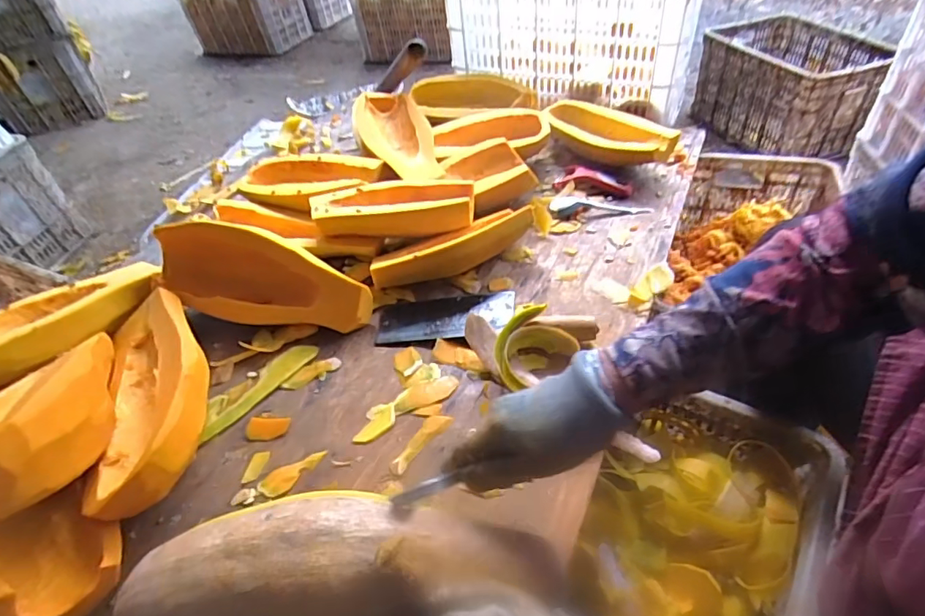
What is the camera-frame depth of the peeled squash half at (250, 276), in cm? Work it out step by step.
Edge pixels: (161, 257), (373, 304)
Physical span parallel to the image plane: about 26.7 cm
Apparent span = sqrt((373 - 161)^2 + (304 - 257)^2) = 217 px
Focal length: about 510 px
Distance = focal length * physical span / apparent span = 510 * 26.7 / 217 = 62.8 cm
